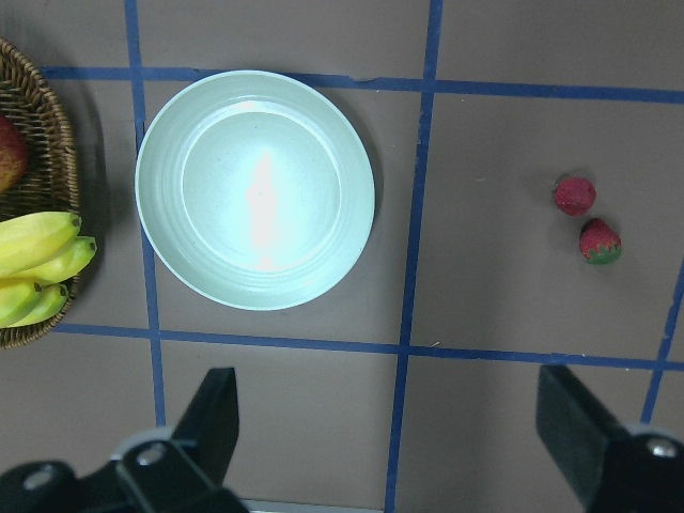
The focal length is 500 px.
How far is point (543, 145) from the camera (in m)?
0.413
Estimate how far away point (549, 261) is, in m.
0.443
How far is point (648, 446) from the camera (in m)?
0.100
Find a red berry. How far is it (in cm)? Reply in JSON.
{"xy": [575, 192], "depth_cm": 40.0}
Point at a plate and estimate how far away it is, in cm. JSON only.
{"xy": [254, 191], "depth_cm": 43.0}
